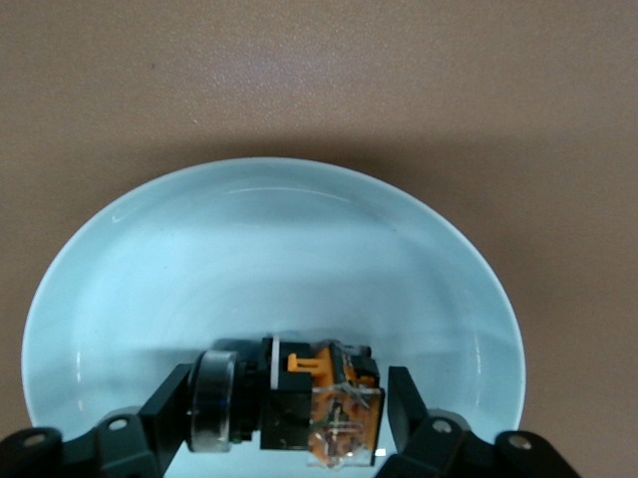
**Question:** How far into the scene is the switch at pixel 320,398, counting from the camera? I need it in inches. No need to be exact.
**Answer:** 5 in.

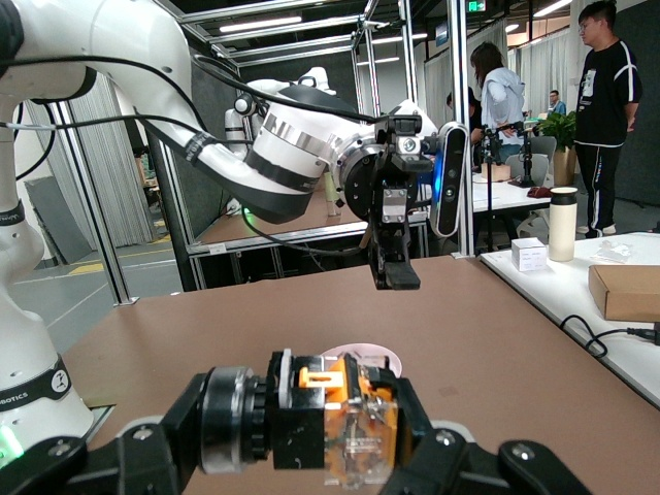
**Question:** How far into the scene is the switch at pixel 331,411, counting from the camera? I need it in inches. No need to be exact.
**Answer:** 5 in.

